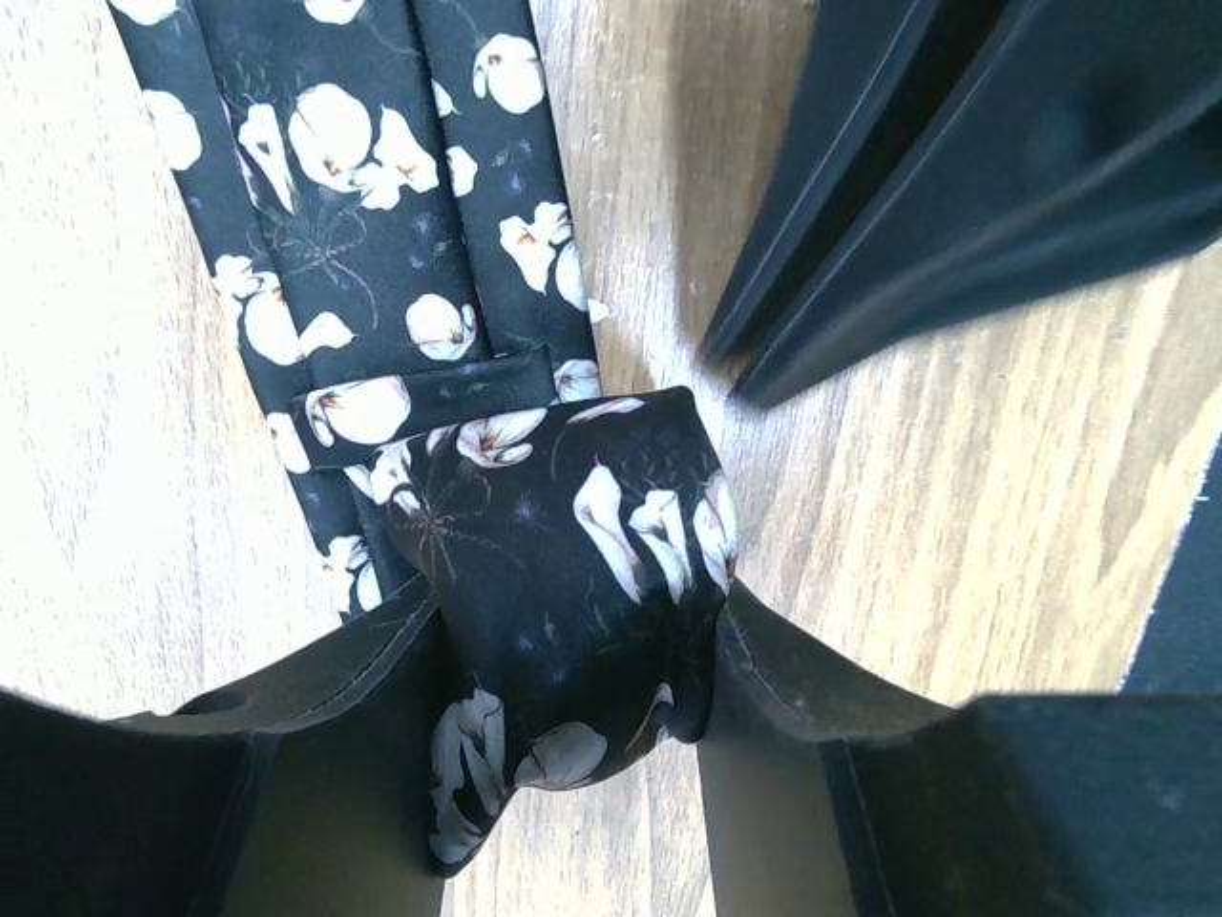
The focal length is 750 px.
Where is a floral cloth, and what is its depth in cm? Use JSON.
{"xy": [363, 157], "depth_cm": 12.8}
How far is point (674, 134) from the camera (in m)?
0.138
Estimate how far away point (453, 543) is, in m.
0.106
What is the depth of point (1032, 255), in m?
0.113
